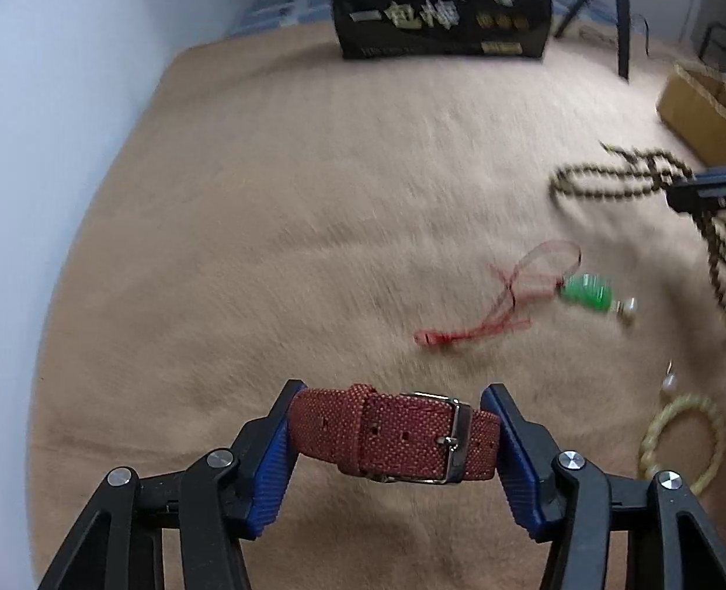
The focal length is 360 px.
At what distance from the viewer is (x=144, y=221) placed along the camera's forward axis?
0.776 ft

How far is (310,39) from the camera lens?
0.388m

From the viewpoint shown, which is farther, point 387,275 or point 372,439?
point 387,275

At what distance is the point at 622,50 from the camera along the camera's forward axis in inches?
11.16

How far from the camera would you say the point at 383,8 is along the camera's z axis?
286 mm

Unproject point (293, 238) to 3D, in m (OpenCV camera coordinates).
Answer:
(-0.041, -0.033, 0.206)

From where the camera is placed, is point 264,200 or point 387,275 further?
point 264,200

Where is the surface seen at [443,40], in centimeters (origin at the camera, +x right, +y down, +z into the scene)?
(7.9, -27.4, 30.9)

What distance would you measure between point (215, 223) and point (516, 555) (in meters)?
0.250

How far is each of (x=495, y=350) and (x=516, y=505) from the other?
0.304ft

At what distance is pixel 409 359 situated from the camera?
162mm

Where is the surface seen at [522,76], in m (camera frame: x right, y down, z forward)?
(0.155, -0.222, 0.288)

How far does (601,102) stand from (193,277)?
1.257 ft

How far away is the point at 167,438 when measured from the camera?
15.5 centimetres

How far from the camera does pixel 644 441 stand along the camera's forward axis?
12.2cm

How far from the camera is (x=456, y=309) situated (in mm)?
171

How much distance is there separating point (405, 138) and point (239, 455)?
0.233m

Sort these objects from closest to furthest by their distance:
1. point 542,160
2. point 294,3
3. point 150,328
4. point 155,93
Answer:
point 150,328
point 542,160
point 155,93
point 294,3

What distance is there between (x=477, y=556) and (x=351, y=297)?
0.136 metres

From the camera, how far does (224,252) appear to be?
20.8 centimetres

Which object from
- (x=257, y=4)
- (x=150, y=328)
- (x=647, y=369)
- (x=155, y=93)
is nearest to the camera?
(x=647, y=369)

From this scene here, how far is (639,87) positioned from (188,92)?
21.67 inches

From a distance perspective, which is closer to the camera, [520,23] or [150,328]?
[150,328]
